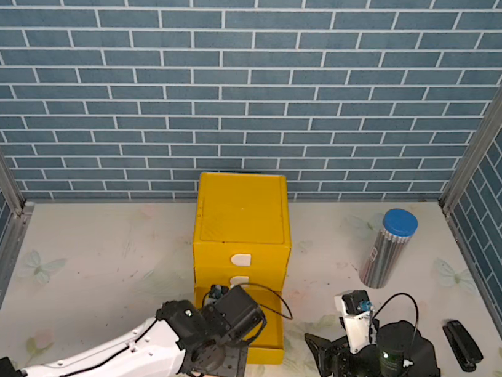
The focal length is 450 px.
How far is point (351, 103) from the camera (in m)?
1.042
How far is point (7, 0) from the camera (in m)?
0.866
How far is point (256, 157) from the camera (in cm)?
116.2
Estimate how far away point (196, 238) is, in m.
0.870
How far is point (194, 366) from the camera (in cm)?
59.1
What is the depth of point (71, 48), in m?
0.940
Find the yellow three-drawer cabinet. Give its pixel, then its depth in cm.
(242, 237), 87.1 cm
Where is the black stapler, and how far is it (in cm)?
(467, 353), 92.5 cm
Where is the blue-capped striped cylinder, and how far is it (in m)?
(383, 257), 0.982 m
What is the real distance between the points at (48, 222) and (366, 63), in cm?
86.7
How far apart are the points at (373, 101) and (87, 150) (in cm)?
69.5
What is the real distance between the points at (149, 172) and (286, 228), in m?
0.468
